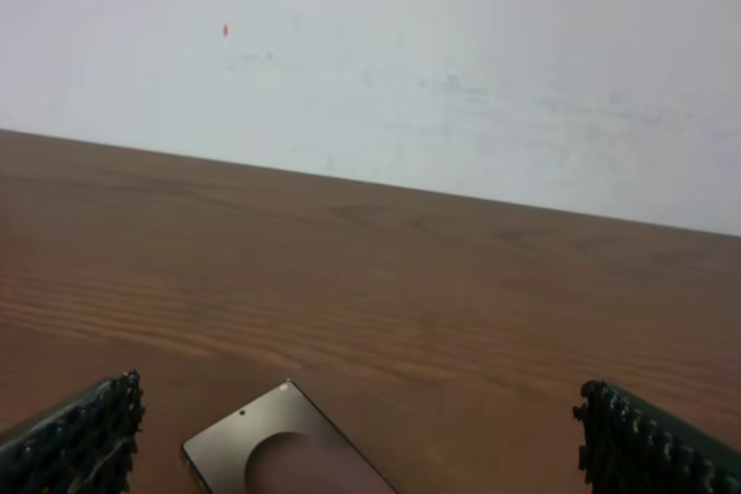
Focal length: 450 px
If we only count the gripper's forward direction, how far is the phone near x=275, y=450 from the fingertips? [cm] approximately 10.5 cm
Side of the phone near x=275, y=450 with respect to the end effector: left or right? left
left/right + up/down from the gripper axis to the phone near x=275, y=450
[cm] left by 5.4 cm, down by 14.2 cm
